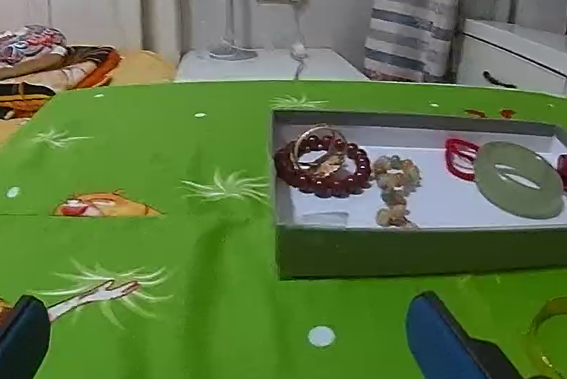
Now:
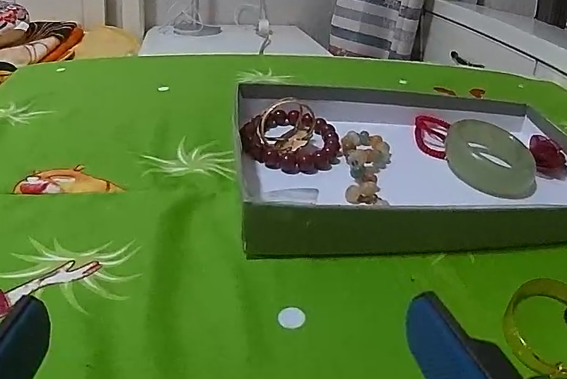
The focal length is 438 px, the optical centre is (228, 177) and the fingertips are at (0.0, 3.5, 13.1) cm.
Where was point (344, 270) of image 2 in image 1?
[373, 291]
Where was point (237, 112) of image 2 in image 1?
[271, 138]
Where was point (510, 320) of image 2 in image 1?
[533, 339]
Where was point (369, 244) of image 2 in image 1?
[398, 265]
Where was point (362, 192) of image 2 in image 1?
[392, 215]
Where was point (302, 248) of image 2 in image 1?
[333, 270]
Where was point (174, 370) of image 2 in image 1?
out of view
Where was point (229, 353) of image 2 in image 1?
[259, 370]
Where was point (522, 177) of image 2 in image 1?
[550, 197]
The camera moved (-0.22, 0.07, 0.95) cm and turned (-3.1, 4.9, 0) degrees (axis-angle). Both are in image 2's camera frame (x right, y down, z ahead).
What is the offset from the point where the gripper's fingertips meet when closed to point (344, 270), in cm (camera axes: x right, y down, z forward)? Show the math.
Match in image 1: (373, 291)
Lens distortion: too large to triangulate
Depth by eye ≈ 21.1 cm
Right of the camera ≈ 5.8 cm
Down from the camera ≈ 4.7 cm
Offset = (right, down, depth) − fingertips = (5.8, 4.7, 21.1) − (0.0, 3.5, 13.1) = (5.8, 1.2, 8.0) cm
Between the fingers? no
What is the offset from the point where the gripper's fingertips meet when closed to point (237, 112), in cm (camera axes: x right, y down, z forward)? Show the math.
Match in image 1: (271, 138)
Lens distortion: small
Without the rotation = (271, 138) rotated by (3.1, -4.9, 0) degrees = (234, 114)
Disparity in x = 234 − 237 = -3 px, too small to triangulate
Depth by eye ≈ 29.0 cm
Right of the camera = (x − centre x) × depth ÷ focal length = (237 − 228) × 29.0 ÷ 438 = 0.6 cm
Down from the camera = (y − centre y) × depth ÷ focal length = (112 − 177) × 29.0 ÷ 438 = -4.3 cm
Offset = (right, down, depth) − fingertips = (0.6, -4.3, 29.0) − (0.0, 3.5, 13.1) = (0.6, -7.8, 15.9) cm
Between the fingers? no
